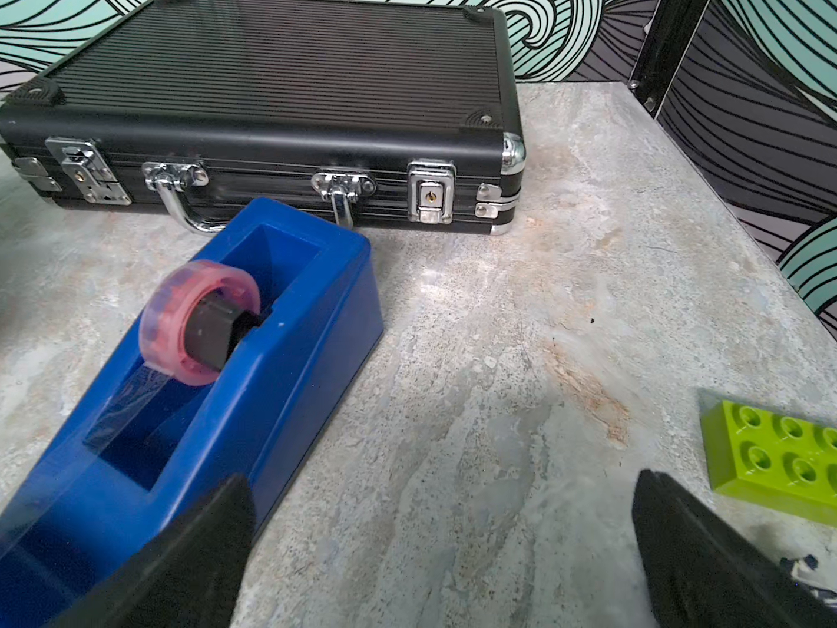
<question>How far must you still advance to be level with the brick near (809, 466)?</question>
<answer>2.0 inches.</answer>
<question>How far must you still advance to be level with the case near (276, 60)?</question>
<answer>9.4 inches.</answer>
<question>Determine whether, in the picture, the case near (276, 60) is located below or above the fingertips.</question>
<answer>Above.</answer>
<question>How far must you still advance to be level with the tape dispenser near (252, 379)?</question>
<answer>1.5 inches.</answer>
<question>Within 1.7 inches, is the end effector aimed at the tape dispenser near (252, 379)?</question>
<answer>No.</answer>
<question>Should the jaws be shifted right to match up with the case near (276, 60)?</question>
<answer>No.</answer>
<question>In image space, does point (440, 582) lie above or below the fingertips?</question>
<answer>Below.</answer>
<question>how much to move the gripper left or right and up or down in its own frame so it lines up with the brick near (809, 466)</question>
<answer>Right: 6.1 inches / down: 2.1 inches.</answer>
